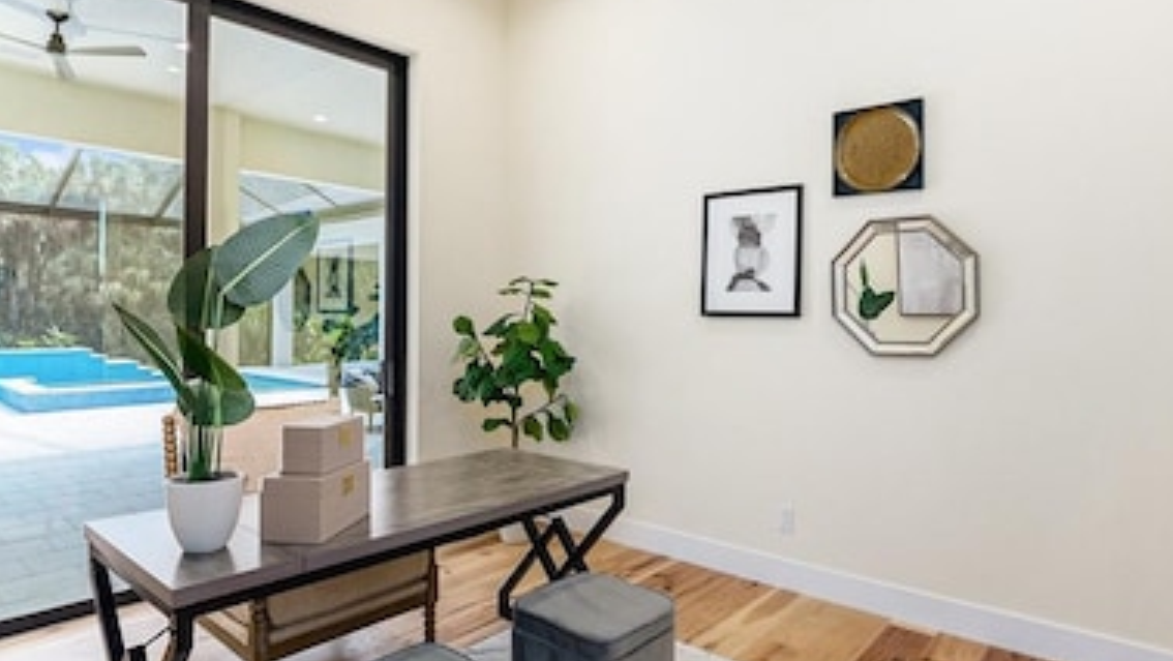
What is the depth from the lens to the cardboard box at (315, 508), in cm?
172.3
